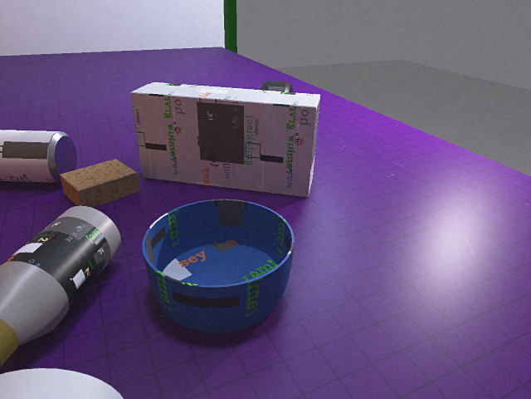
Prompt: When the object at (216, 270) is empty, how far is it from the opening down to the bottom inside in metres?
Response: 0.038

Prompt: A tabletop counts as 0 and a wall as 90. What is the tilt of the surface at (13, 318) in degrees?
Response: 59

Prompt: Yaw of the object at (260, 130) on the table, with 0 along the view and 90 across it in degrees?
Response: 79

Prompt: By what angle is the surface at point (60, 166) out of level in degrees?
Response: 89

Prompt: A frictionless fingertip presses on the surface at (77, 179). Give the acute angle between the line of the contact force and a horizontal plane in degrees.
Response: 90

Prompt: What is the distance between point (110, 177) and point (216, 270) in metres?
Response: 0.160

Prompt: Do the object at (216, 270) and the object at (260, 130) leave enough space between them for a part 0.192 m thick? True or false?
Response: False

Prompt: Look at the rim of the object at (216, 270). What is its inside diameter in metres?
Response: 0.097

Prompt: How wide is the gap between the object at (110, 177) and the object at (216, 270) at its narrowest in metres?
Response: 0.114

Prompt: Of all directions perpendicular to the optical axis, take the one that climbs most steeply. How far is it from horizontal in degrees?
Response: 61

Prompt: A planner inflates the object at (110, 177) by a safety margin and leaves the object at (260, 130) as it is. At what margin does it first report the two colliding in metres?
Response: 0.018

